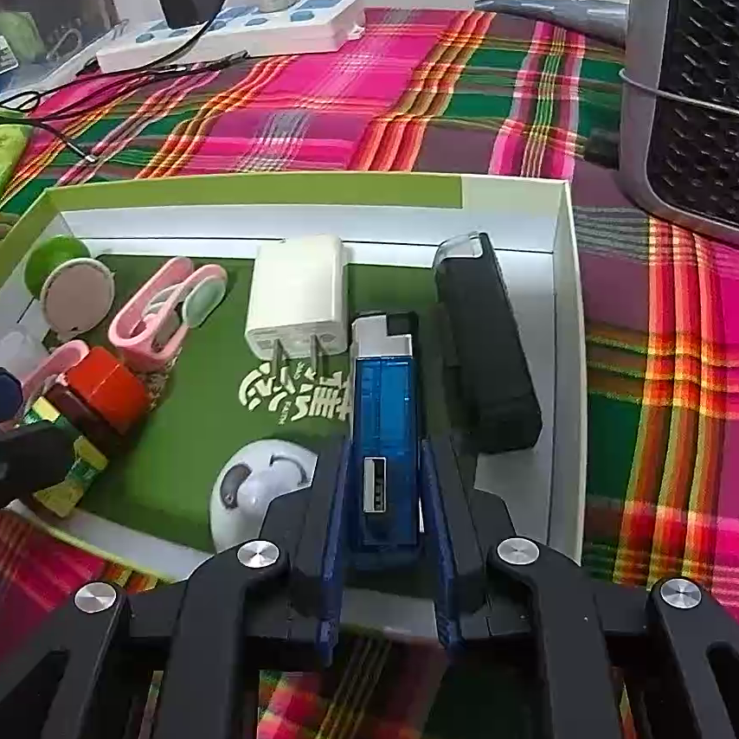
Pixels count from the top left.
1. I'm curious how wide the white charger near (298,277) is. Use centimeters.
3.2
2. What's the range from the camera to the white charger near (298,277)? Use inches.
6.9
